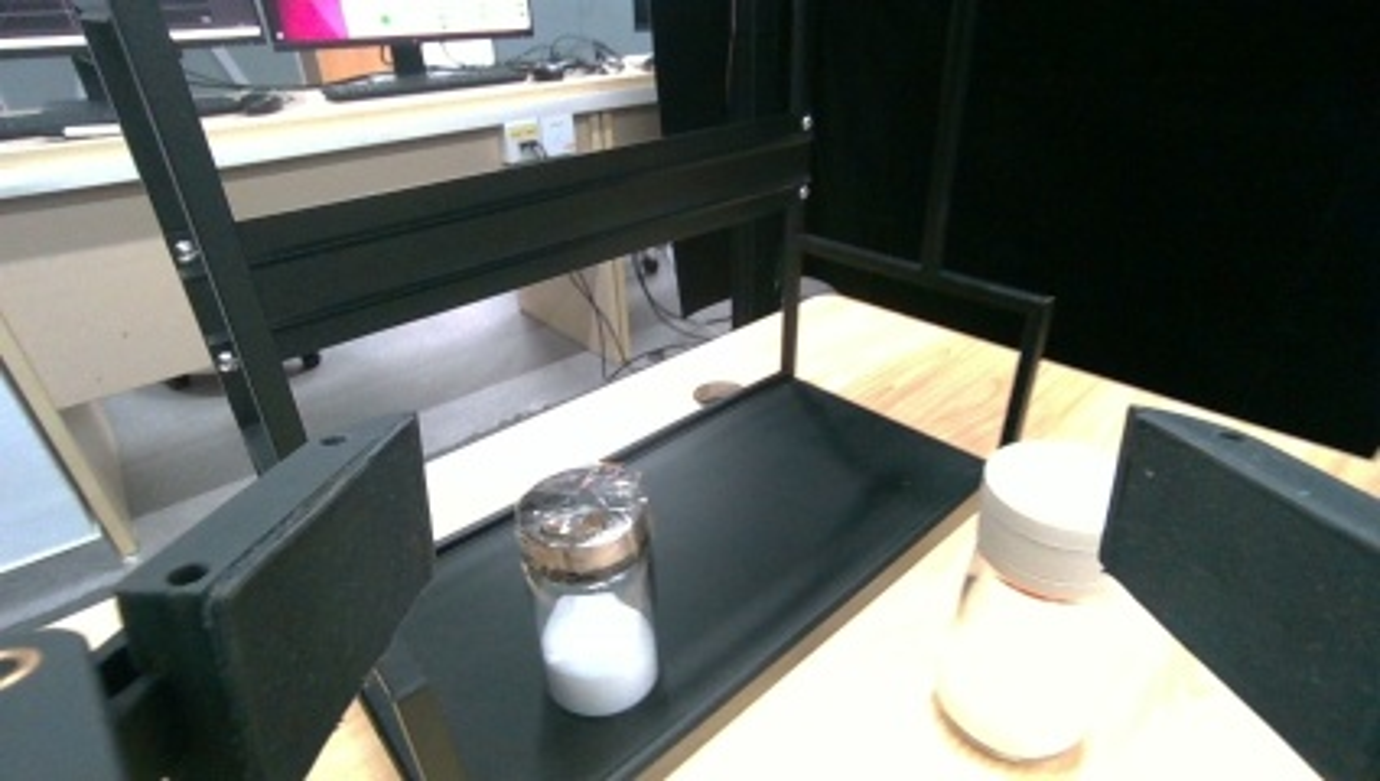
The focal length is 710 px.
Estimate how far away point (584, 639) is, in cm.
29.8
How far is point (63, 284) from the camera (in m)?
1.21
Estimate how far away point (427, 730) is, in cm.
20.9
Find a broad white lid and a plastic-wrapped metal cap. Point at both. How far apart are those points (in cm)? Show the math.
Broad white lid: pixel (1046, 479), depth ≈ 26.1 cm
Plastic-wrapped metal cap: pixel (580, 512), depth ≈ 28.2 cm
Difference across the image ≈ 17.6 cm
Depth difference = 28.2 - 26.1 = 2.1 cm
Distance = √(difference across the image² + depth difference²) = √(17.6² + 2.1²) = 17.7 cm
